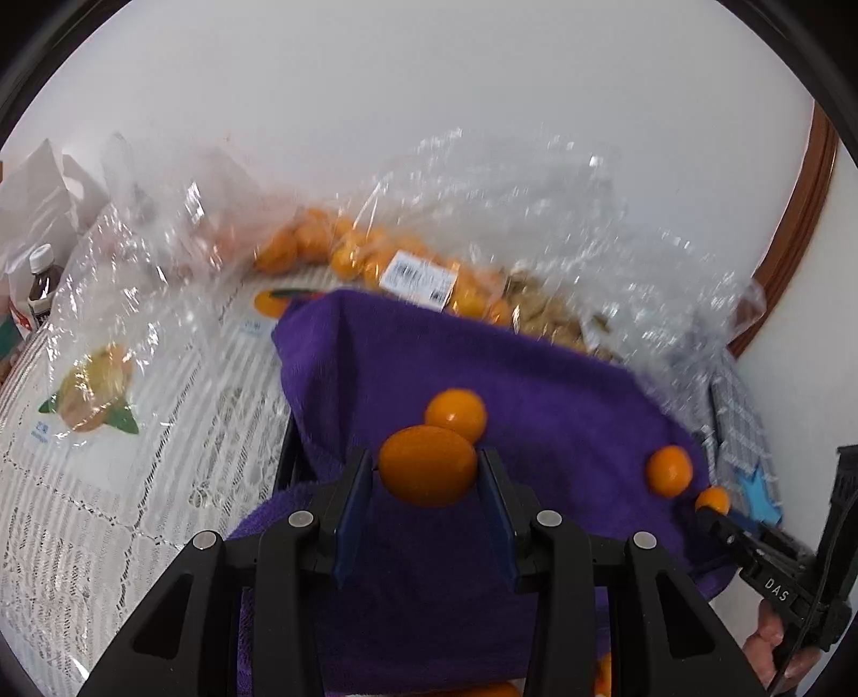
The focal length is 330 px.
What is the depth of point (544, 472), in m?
0.195
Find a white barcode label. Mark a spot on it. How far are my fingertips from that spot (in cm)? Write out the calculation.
Where the fingertips would meet: pixel (423, 458), depth ≈ 13.1 cm
White barcode label: pixel (412, 279), depth ≈ 26.6 cm
Forward = object depth - fingertip depth = 26.6 - 13.1 = 13.5 cm
Right of the fingertips ≈ -0.9 cm
Down from the fingertips ≈ -11.1 cm
Straight-line distance = sqrt(forward^2 + right^2 + down^2) = sqrt(13.5^2 + (-0.9)^2 + (-11.1)^2) = 17.5 cm
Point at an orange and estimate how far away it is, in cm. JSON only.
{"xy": [427, 465], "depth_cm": 10.7}
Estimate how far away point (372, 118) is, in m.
0.259
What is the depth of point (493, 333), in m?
0.230
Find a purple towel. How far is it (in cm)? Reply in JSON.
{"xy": [424, 615], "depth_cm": 11.6}
